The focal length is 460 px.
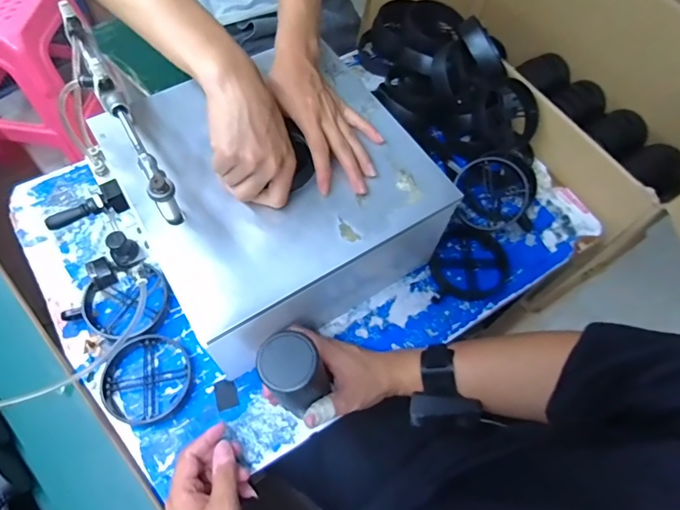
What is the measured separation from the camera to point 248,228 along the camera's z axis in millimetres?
453

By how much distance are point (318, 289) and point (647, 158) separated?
78.5 cm

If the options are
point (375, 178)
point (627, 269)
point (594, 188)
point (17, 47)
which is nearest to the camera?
point (375, 178)

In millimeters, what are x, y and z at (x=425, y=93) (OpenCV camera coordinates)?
(121, -230, 647)

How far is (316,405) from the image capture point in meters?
0.44

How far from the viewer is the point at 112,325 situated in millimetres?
565

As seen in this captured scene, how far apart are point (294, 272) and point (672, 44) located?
912 mm

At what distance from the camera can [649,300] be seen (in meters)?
1.37

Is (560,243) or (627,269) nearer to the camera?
(560,243)

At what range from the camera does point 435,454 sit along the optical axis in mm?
508

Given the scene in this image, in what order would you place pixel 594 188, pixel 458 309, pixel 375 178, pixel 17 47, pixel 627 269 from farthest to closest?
pixel 627 269
pixel 17 47
pixel 594 188
pixel 458 309
pixel 375 178

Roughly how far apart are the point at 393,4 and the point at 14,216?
0.66 m

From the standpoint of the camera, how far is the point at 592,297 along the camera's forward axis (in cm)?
148.7

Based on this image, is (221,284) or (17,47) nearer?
(221,284)

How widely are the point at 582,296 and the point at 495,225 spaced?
1.07 m

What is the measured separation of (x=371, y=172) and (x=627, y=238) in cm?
43.9

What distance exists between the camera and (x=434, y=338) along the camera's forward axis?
0.58 m

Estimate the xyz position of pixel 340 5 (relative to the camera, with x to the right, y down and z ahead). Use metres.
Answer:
(0.001, -0.503, 0.919)

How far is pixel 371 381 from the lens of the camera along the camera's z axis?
487mm

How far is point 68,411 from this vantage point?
526 mm

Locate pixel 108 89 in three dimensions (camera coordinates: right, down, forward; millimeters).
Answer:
(-224, -160, 442)

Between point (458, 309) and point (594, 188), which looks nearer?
point (458, 309)

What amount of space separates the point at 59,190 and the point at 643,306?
153.7 cm
